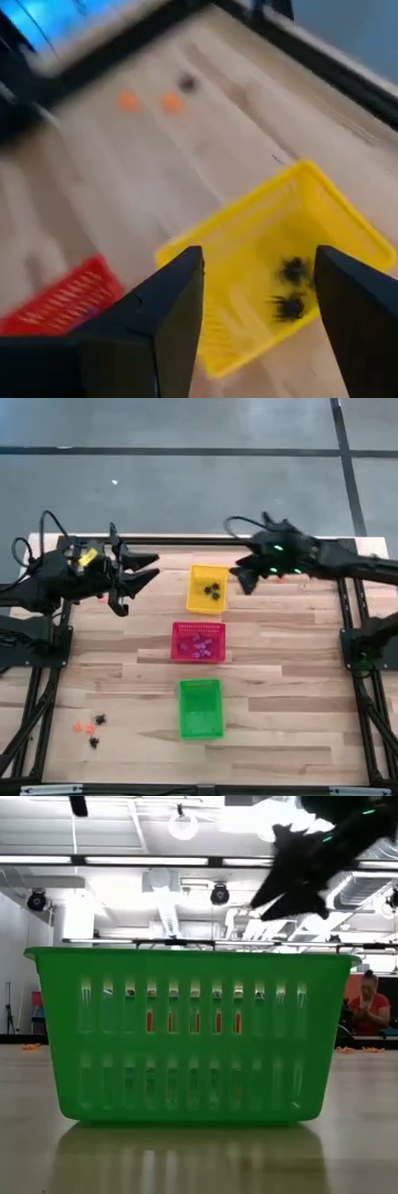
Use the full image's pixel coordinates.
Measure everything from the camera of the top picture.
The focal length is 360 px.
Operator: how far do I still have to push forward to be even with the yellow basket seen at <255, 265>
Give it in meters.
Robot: About 0.186 m, forward only.
